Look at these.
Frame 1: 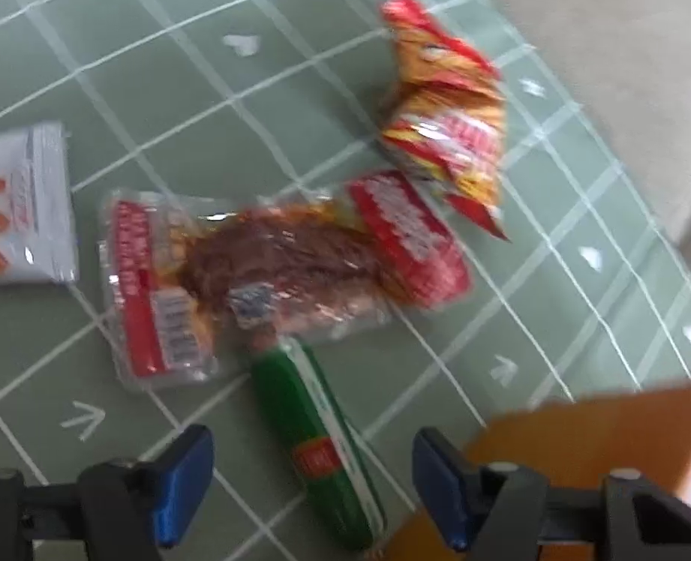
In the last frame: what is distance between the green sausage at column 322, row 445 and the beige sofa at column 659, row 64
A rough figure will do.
The Euclidean distance from the green sausage at column 322, row 445 to the beige sofa at column 659, row 64 measures 17 inches.
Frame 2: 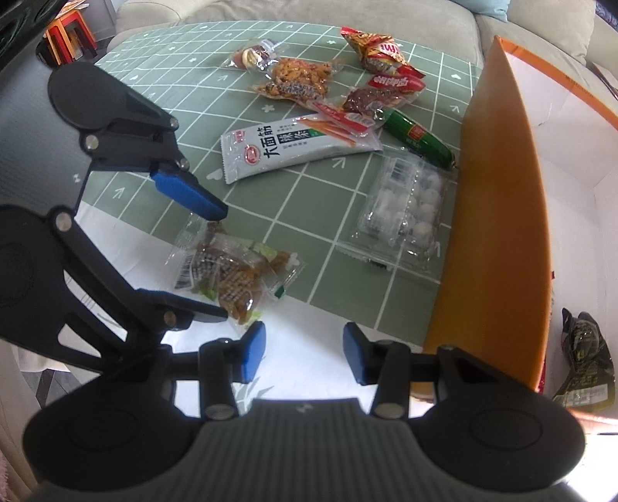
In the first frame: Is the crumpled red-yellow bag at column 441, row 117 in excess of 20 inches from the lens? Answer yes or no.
No.
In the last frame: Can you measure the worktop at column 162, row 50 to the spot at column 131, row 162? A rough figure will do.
The actual distance between the worktop at column 162, row 50 and the spot at column 131, row 162 is close to 18 inches.
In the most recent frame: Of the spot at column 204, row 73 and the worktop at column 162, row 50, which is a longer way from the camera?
Of the spot at column 204, row 73 and the worktop at column 162, row 50, the camera is farther from the worktop at column 162, row 50.
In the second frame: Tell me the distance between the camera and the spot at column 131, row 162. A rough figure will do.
The distance between the camera and the spot at column 131, row 162 comes out to 4 inches.
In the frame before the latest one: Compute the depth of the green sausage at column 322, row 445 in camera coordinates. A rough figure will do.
The estimated depth of the green sausage at column 322, row 445 from the camera is 7 inches.
